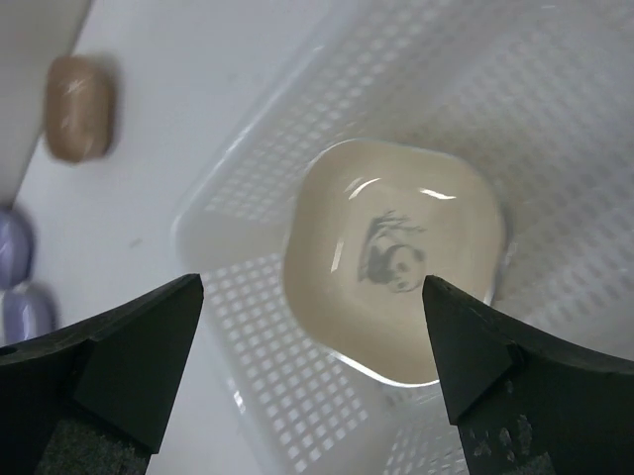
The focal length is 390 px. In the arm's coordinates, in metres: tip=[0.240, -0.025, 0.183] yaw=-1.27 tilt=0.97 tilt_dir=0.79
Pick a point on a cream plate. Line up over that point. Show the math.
Cream plate: at (390, 215)
Where the gripper would land: (439, 252)
Error right in the image ≈ -0.036 m
Error up in the image ≈ 0.026 m
Image right, in the arm's axes = (cos(yaw), sin(yaw)) = (cos(-1.27), sin(-1.27)) = (0.296, -0.955)
Image up, in the arm's axes = (-sin(yaw), cos(yaw)) = (0.955, 0.296)
Move = error right × image right + error up × image up = -0.036 × (0.296, -0.955) + 0.026 × (0.955, 0.296) = (0.014, 0.042) m
Target = tip + move = (0.240, -0.025) + (0.014, 0.042) = (0.254, 0.017) m
Length of the move = √(0.014² + 0.042²) = 0.044 m
Lined up already (within 0.02 m)? 0.044 ≥ 0.02, so no
